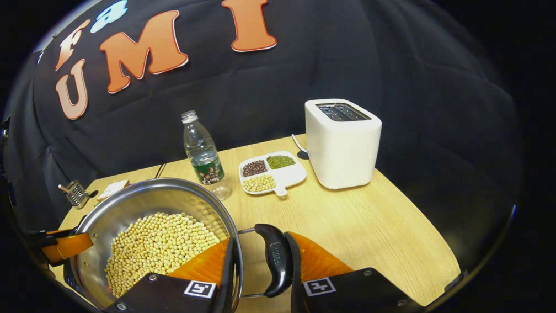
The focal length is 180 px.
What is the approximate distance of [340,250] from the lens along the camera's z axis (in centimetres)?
24.6

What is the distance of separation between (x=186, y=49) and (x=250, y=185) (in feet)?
1.95

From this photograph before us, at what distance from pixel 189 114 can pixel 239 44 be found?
0.44 meters

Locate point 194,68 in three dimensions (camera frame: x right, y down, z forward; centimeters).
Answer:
(-29.4, -37.6, 52.4)

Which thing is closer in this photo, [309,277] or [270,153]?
[309,277]

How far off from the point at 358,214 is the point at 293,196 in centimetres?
15.0

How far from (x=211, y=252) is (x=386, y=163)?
900mm

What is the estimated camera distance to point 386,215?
29.1cm

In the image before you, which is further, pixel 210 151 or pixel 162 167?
pixel 162 167

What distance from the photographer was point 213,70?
550mm

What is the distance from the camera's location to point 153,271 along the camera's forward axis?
13.8 cm

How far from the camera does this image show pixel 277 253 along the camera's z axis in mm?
112

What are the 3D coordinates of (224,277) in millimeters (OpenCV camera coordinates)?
(-28, 79, 76)

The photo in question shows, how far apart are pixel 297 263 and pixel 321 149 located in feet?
0.92

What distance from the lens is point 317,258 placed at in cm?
9.6

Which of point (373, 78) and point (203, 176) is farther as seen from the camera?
point (373, 78)

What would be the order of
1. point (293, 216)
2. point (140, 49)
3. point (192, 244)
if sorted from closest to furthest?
point (192, 244), point (293, 216), point (140, 49)

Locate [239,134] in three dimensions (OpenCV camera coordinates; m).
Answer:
(-0.156, -0.103, 0.708)

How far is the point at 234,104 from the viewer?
64.0 cm

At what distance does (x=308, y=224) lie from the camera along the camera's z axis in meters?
0.31

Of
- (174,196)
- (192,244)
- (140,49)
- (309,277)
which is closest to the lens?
(309,277)

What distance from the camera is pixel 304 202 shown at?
36.3 cm

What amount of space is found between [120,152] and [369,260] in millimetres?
976
